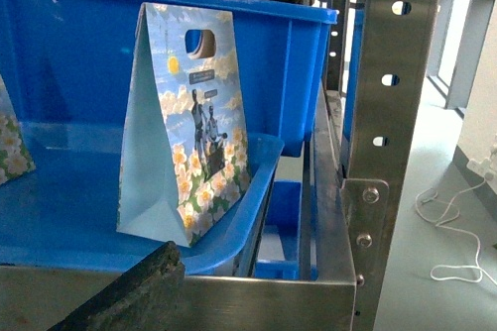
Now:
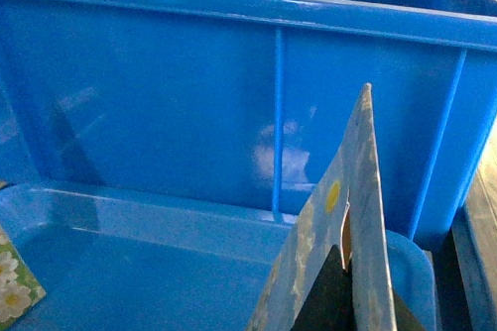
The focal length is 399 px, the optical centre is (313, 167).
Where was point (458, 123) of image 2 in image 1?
[295, 62]
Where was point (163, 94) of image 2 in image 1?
[122, 49]
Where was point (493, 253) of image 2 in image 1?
[325, 144]
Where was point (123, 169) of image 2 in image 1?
[89, 105]
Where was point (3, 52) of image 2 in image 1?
[17, 20]
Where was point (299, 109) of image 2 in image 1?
hidden
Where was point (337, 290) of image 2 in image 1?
on the gripper
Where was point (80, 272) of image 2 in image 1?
[57, 163]
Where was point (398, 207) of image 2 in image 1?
[268, 120]
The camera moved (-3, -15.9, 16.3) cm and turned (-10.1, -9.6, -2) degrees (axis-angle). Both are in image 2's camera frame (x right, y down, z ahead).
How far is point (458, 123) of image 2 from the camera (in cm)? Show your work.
Same point in image 1: (295, 62)
Lens distortion: small
Without the rotation = (295, 62) rotated by (10.1, 9.6, 2) degrees = (369, -18)
Parallax in y = -18 - 123 = -141 px
Pixels from centre = -18 - 167 = -185 px
Depth = (focal length * move down - pixels from centre * move ahead) / parallax = (399 * (-15.9) - (-185) * 16.3) / (-141) = (-6344.1 - (-3015.5)) / (-141) = -3328.6 / (-141) = 23.6 cm
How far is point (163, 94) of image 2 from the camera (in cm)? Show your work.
Same point in image 1: (122, 49)
Lens distortion: small
Without the rotation = (122, 49) rotated by (10.1, 9.6, 2) degrees = (194, -28)
Parallax in y = -28 - 94 = -122 px
Pixels from centre = -28 - 167 = -195 px
Depth = (focal length * move down - pixels from centre * move ahead) / parallax = (399 * (-15.9) - (-195) * 16.3) / (-122) = (-6344.1 - (-3178.5)) / (-122) = -3165.6 / (-122) = 25.9 cm
